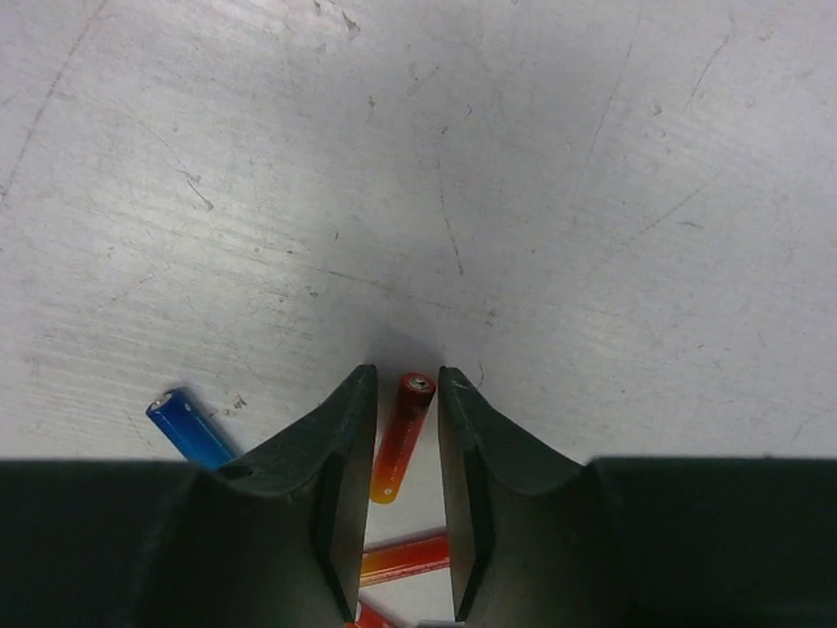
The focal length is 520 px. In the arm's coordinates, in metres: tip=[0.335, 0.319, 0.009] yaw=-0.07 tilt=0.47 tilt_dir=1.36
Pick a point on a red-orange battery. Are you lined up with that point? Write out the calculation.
Red-orange battery: pixel (400, 438)
Where the gripper would land: (405, 377)
Error right in the image ≈ -0.002 m
Error up in the image ≈ -0.018 m
Image right, in the arm's axes = (cos(yaw), sin(yaw)) = (cos(-0.07), sin(-0.07)) = (0.998, -0.070)
Image up, in the arm's axes = (-sin(yaw), cos(yaw)) = (0.070, 0.998)
Move = error right × image right + error up × image up = -0.002 × (0.998, -0.070) + (-0.018) × (0.070, 0.998) = (-0.003, -0.018) m
Goal = tip + move = (0.335, 0.319) + (-0.003, -0.018) = (0.332, 0.301) m
Distance to move = √((-0.003)² + (-0.018)²) = 0.018 m
Lined up (within 0.02 m)? 0.018 < 0.02, so yes
